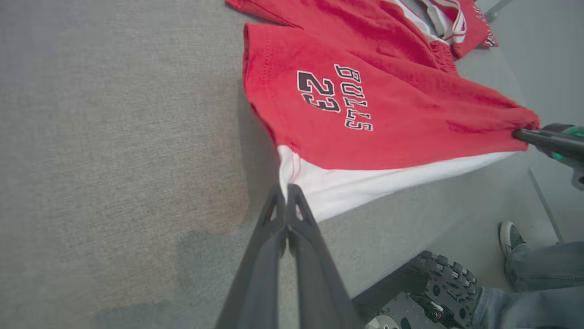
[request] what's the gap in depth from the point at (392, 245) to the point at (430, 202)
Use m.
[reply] about 0.048 m
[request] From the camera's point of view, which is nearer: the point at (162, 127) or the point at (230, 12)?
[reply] the point at (162, 127)
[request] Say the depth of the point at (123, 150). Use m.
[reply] about 0.165 m
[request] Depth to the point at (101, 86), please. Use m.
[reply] about 0.172 m
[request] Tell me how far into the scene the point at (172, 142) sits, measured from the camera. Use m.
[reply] about 0.180 m
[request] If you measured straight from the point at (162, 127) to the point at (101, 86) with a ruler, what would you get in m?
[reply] about 0.056 m
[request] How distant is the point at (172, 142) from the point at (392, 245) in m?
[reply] about 0.255 m
